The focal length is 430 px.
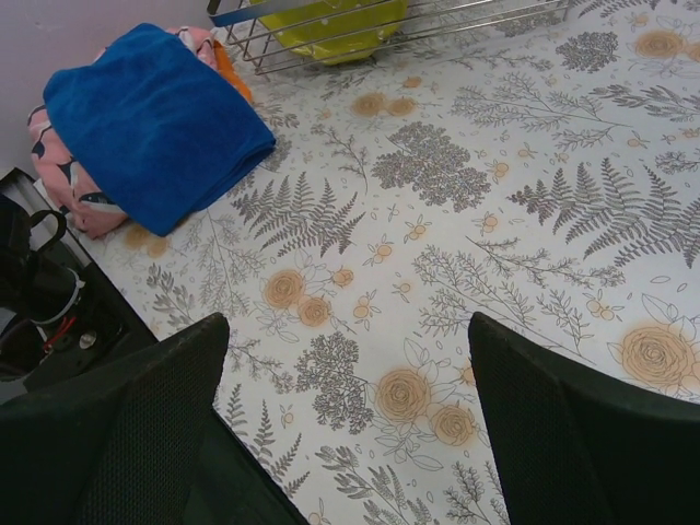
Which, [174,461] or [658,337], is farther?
[658,337]

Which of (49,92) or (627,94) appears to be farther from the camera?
(49,92)

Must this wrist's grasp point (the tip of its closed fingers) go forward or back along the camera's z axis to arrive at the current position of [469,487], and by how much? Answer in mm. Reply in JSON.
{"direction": "forward", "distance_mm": 127}

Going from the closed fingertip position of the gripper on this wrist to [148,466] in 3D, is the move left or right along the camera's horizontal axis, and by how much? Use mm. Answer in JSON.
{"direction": "left", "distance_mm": 42}

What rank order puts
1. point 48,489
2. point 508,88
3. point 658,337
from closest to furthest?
point 48,489
point 658,337
point 508,88

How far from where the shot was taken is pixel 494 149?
40.3cm

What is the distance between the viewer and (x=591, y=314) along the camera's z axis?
1.004 ft

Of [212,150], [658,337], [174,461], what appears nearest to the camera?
[174,461]

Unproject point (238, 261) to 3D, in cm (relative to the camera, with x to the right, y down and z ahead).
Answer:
(-11.1, -0.5, 42.8)

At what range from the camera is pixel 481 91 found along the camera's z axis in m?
0.446

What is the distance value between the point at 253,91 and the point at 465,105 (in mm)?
285

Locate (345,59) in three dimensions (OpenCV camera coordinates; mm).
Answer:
(-6, -249, 512)

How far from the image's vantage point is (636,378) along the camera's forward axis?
278 millimetres

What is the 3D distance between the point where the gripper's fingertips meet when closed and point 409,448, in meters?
0.188

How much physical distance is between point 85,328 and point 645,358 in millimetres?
496

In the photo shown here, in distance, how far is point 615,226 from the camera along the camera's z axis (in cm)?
33.2

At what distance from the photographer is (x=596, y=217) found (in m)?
0.341

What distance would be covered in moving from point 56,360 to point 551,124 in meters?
0.540

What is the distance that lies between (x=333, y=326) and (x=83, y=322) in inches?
10.94

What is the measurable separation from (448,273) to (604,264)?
11.5 cm

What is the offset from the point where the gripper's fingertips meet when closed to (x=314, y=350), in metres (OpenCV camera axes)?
(-0.028, 0.050, 0.207)

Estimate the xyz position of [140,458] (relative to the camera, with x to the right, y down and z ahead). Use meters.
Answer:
(-0.044, 0.040, 0.089)

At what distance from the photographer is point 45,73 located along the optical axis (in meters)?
0.604

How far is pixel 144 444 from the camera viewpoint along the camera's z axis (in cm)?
9.0

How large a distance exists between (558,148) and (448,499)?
30.4 centimetres

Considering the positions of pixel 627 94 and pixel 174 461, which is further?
pixel 627 94

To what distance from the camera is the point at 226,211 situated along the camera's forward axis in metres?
0.468
